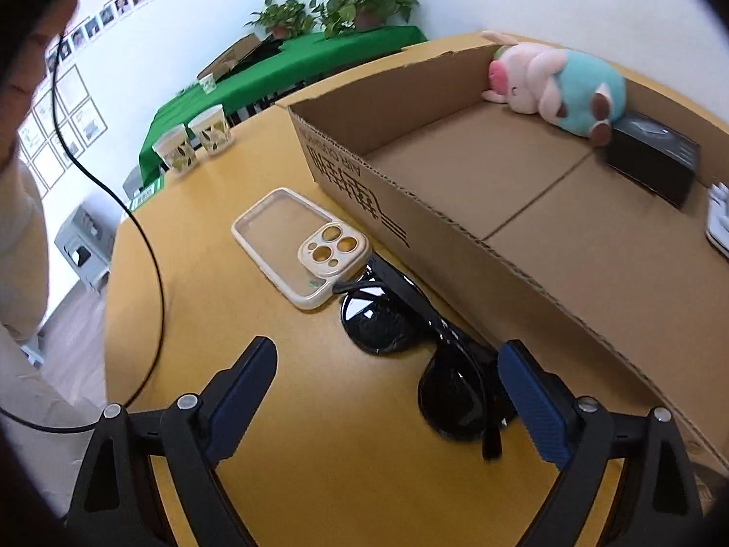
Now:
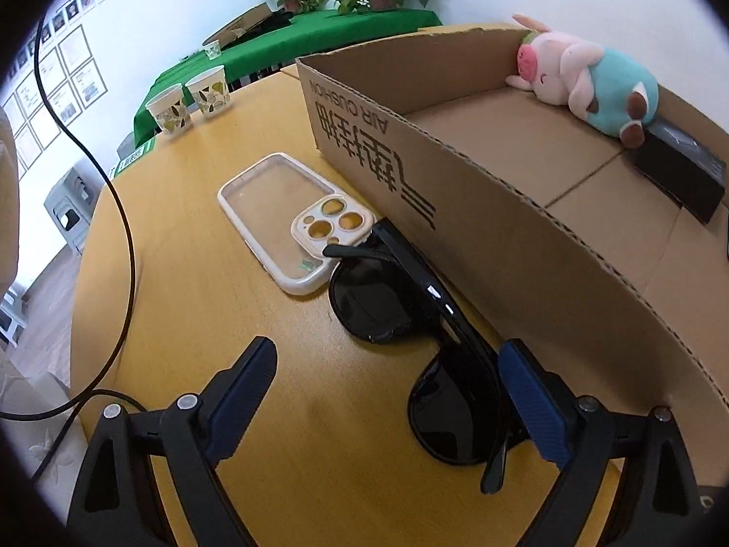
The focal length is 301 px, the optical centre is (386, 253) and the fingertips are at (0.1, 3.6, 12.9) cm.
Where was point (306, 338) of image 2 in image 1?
[320, 348]
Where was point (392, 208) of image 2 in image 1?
[378, 231]
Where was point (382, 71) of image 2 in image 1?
[362, 107]
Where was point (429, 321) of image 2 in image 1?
[423, 329]
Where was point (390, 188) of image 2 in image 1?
[374, 216]
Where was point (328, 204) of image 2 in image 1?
[327, 231]
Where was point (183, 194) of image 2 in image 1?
[200, 228]
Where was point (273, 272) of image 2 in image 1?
[286, 291]
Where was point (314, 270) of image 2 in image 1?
[320, 287]
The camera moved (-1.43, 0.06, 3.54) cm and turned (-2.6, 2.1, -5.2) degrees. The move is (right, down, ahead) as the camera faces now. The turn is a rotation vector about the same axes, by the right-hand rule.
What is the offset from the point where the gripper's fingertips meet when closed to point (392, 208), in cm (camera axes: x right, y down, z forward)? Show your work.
In image 1: (378, 231)
Lens distortion: small
With the camera's turn undone = (378, 231) rotated by (2.6, -2.1, 5.2) degrees = (370, 216)
Shift in x = 370 - 392 = -22 px
Pixels from centre = 370 - 386 = -16 px
Depth = (focal length · move right - pixels from centre · move ahead) / shift = (301 · (-1.43) - (-16) · 3.54) / (-22) = (-430.43 - (-56.64)) / (-22) = -373.79 / (-22) = 17.0 cm
Right of the camera = (x - centre x) · depth / focal length = (392 - 386) · 17.0 / 301 = 0.3 cm
Down from the camera = (y - centre y) · depth / focal length = (208 - 253) · 17.0 / 301 = -2.5 cm
From the fingertips = (right, down, depth) - fingertips = (0.3, -2.5, 17.0) - (0.1, 3.6, 12.9) = (0.2, -6.1, 4.1) cm
Between the fingers? no
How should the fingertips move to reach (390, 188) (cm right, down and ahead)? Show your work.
In image 1: (374, 216)
Lens distortion: small
With the camera's turn undone = (374, 216) rotated by (2.6, -2.1, 5.2) degrees = (367, 201)
Shift in x = 367 - 390 = -23 px
Pixels from centre = 367 - 386 = -19 px
Depth = (focal length · move right - pixels from centre · move ahead) / shift = (301 · (-1.43) - (-19) · 3.54) / (-23) = (-430.43 - (-67.26)) / (-23) = -363.17 / (-23) = 15.8 cm
Right of the camera = (x - centre x) · depth / focal length = (390 - 386) · 15.8 / 301 = 0.2 cm
Down from the camera = (y - centre y) · depth / focal length = (188 - 253) · 15.8 / 301 = -3.4 cm
From the fingertips = (right, down, depth) - fingertips = (0.2, -3.4, 15.8) - (0.1, 3.6, 12.9) = (0.1, -7.0, 2.9) cm
Between the fingers? no
